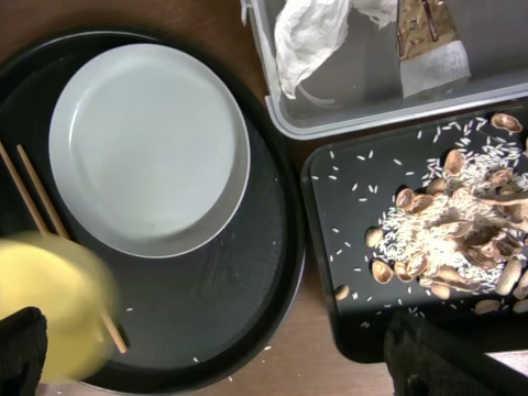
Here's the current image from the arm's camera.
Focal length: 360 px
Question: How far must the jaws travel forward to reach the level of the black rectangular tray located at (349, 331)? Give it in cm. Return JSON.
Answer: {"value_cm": 18}

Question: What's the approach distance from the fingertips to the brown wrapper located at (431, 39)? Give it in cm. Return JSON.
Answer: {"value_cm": 16}

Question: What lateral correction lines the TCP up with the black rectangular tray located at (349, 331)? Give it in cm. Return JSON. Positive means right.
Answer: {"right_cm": 12}

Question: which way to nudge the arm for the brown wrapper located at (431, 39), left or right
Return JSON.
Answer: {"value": "right"}

